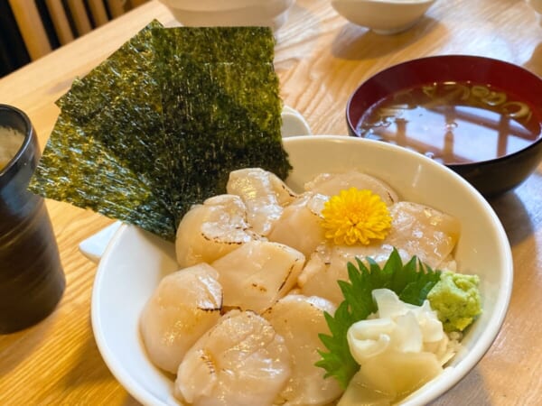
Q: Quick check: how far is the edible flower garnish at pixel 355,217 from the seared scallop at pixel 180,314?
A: 8.9 cm
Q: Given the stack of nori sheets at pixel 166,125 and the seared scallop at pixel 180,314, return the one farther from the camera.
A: the stack of nori sheets
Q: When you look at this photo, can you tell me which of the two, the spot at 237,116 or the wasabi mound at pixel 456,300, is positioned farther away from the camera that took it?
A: the spot at 237,116
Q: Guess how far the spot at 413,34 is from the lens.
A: 66.1 cm
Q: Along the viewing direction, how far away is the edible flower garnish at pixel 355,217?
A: 40.9 cm
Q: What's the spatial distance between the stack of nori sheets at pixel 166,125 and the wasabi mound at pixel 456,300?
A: 17.3 cm
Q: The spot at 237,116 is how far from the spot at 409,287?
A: 13.8 cm
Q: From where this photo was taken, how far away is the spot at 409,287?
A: 38.6 cm
